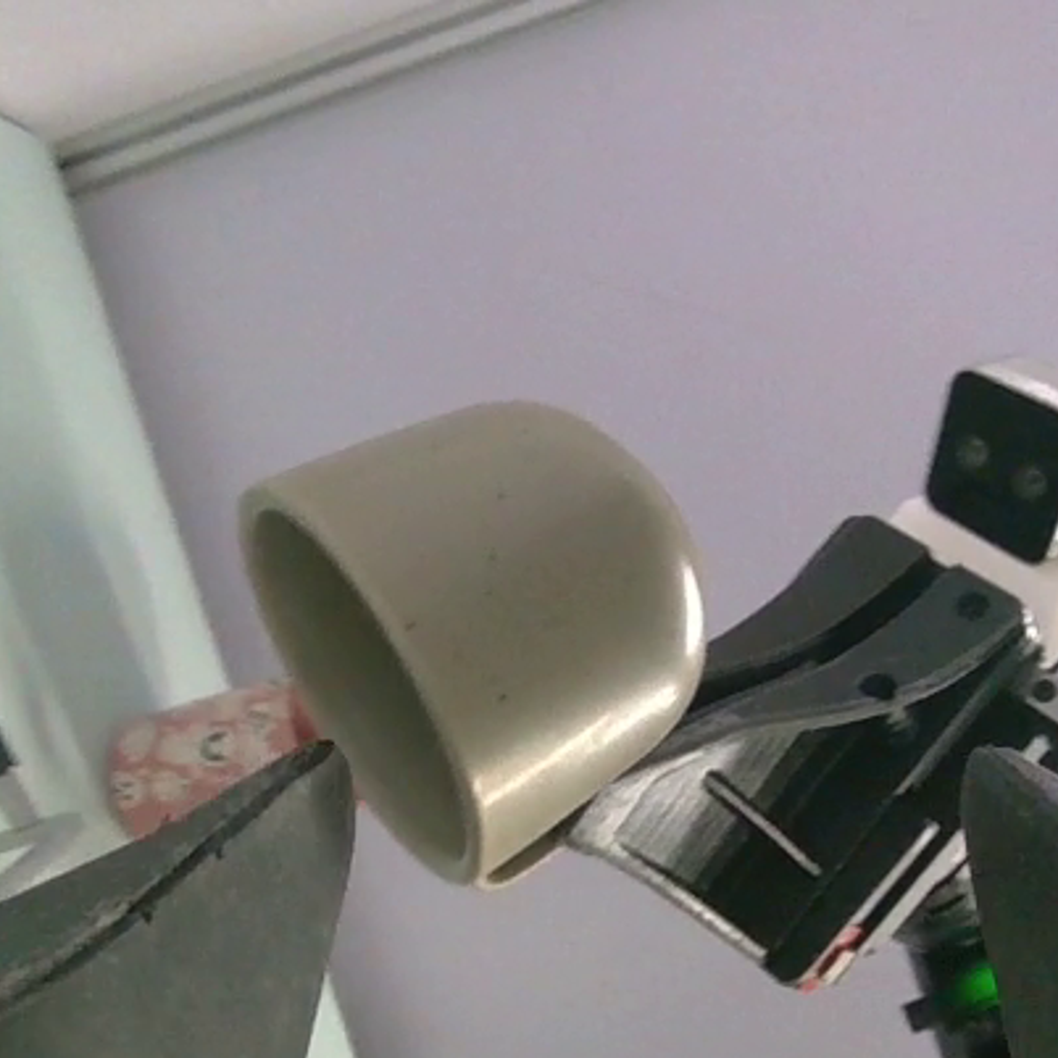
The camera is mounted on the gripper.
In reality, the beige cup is 7 cm wide.
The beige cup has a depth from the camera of 15 cm.
